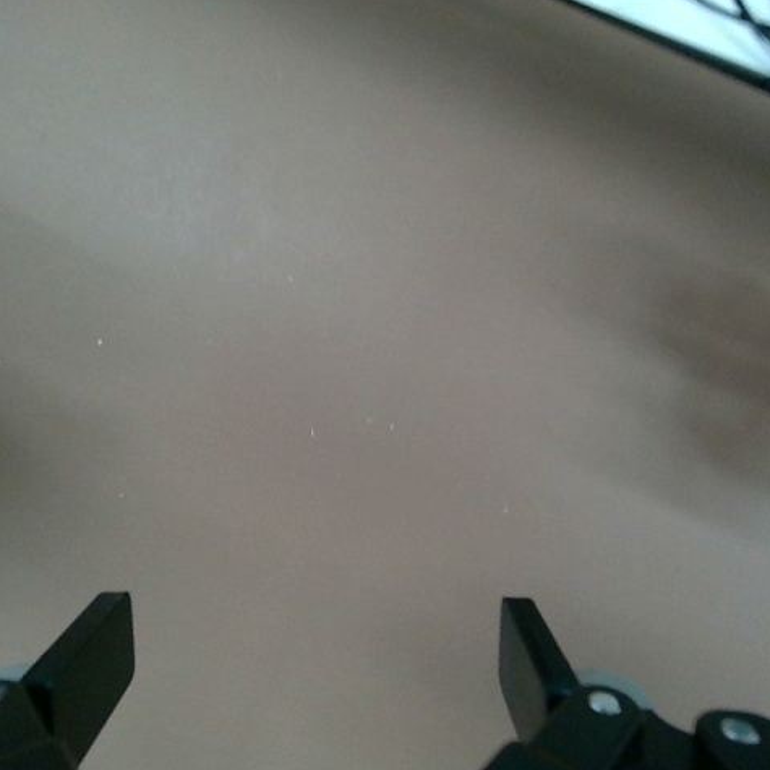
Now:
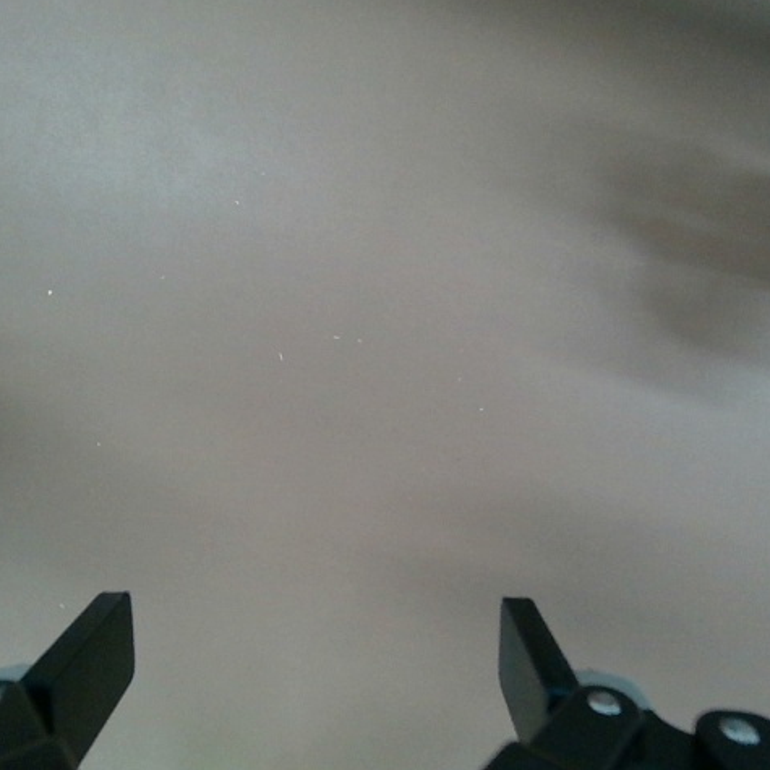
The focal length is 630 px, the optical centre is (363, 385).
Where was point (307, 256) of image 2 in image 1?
[351, 339]
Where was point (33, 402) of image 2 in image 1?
[64, 446]
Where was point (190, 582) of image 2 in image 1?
[188, 650]
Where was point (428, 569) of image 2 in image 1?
[434, 671]
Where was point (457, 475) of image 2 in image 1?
[475, 576]
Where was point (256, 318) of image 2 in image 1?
[294, 392]
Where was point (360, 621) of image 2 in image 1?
[356, 717]
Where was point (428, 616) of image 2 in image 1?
[428, 722]
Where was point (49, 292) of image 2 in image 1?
[99, 342]
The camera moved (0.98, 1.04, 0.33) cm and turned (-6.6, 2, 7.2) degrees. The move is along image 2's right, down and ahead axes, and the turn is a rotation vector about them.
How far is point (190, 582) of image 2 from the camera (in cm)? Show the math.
Match in image 1: (188, 650)
Lens distortion: small
Without the rotation = (188, 650) rotated by (6.6, -2, -7.2) degrees = (201, 591)
Disparity in x = 201 − 190 = 11 px
Pixels from centre = 201 − 363 = -162 px
Depth = (focal length × move right − pixels from centre × move ahead) ÷ disparity = (630 × 0.98 − (-162) × 0.33) ÷ 11 = (617.4 − (-53.46)) ÷ 11 = 670.86 ÷ 11 = 61.0 cm
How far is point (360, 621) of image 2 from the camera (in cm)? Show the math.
Match in image 1: (356, 717)
Lens distortion: small
Without the rotation = (356, 717) rotated by (6.6, -2, -7.2) degrees = (370, 629)
Disparity in x = 370 − 360 = 10 px
Pixels from centre = 370 − 363 = 7 px
Depth = (focal length × move right − pixels from centre × move ahead) ÷ disparity = (630 × 0.98 − 7 × 0.33) ÷ 10 = (617.4 − 2.31) ÷ 10 = 615.09 ÷ 10 = 61.5 cm
